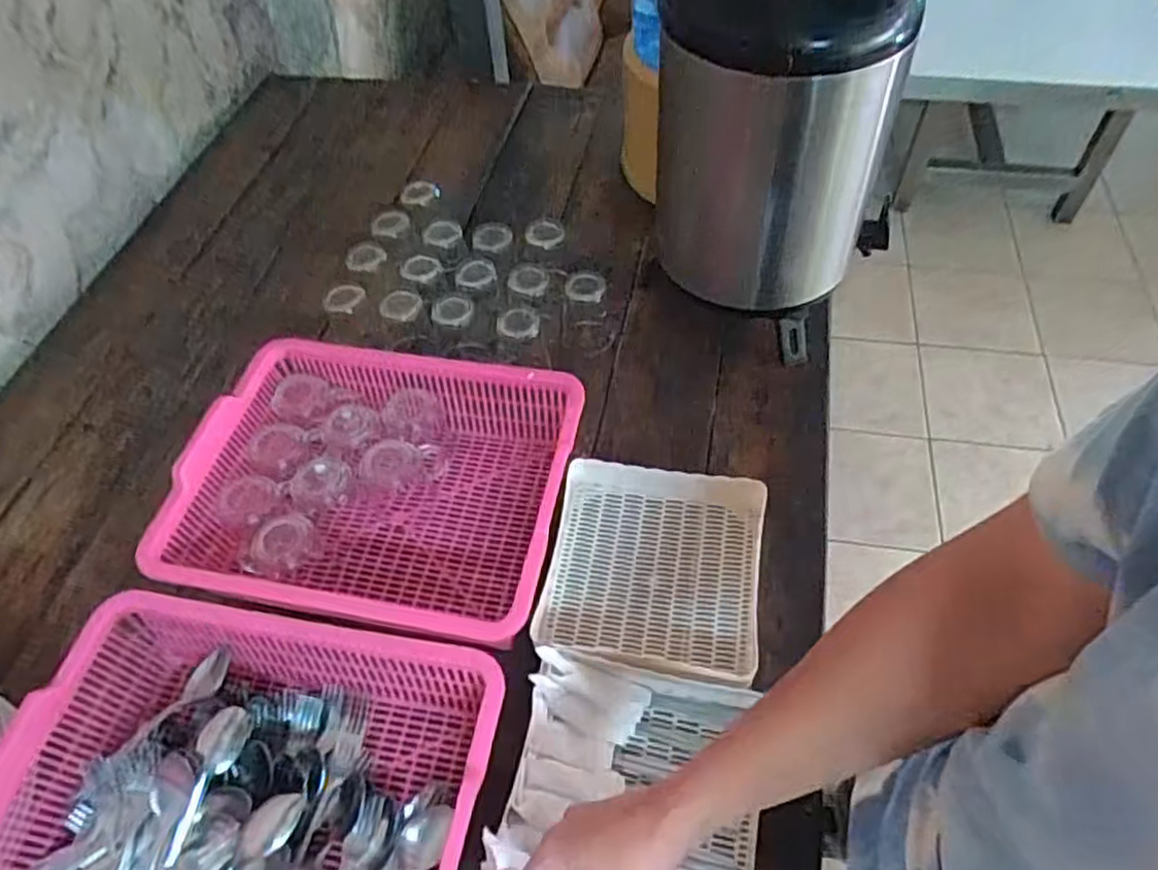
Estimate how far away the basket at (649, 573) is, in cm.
76.3
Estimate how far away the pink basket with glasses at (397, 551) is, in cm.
79.5
